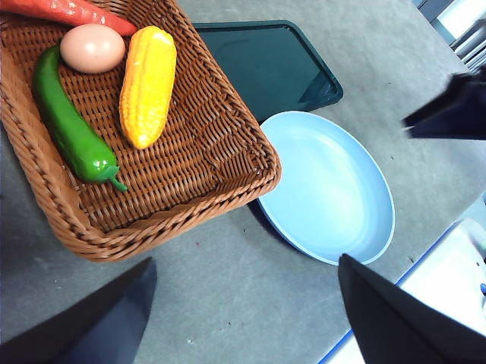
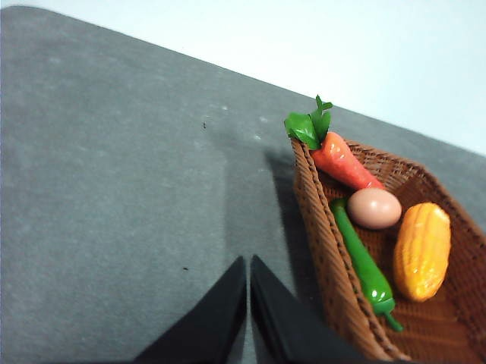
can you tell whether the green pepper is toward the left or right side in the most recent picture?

Right.

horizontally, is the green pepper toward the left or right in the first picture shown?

Left.

